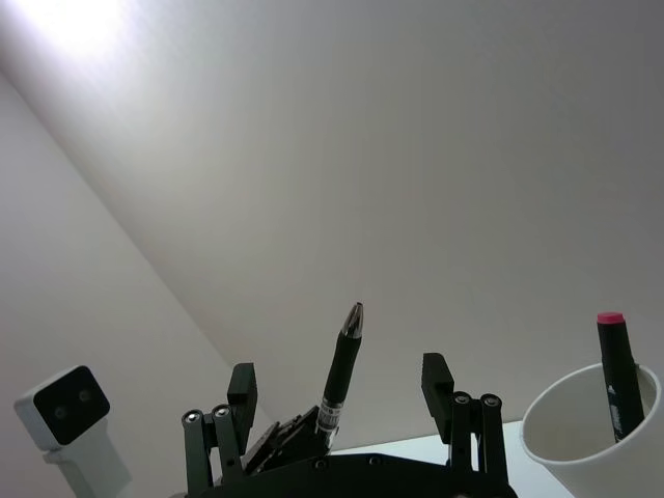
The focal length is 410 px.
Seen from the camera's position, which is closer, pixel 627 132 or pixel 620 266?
pixel 627 132

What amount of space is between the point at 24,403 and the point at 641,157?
45.3 cm

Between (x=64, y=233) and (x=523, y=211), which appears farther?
(x=64, y=233)

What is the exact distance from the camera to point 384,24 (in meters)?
0.361

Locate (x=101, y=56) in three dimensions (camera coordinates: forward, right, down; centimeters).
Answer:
(64.4, -36.3, -30.7)

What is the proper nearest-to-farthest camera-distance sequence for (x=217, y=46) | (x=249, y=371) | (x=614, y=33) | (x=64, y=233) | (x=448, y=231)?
(x=249, y=371) → (x=614, y=33) → (x=448, y=231) → (x=217, y=46) → (x=64, y=233)

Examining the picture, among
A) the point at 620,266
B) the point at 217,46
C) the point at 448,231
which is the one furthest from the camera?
the point at 217,46

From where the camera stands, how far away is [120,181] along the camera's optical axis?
2.663ft

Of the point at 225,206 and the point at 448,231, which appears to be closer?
the point at 448,231

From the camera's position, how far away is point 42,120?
896 mm

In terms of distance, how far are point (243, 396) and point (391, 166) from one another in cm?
32.3

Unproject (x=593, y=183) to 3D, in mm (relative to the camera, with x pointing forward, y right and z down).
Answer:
(327, 213, -54)

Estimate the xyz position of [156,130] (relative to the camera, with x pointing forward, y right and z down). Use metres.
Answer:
(0.651, -0.278, -0.191)

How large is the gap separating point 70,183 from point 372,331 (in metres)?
0.731

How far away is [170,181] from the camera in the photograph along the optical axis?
2.293 ft

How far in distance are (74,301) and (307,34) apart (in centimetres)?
68.7

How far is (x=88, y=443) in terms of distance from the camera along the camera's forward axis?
267 millimetres

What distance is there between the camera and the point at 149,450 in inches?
30.02

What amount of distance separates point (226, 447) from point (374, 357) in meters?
0.478

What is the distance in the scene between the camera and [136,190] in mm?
792

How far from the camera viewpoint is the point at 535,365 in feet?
1.453

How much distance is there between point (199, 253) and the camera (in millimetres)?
762

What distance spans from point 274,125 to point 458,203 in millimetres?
241
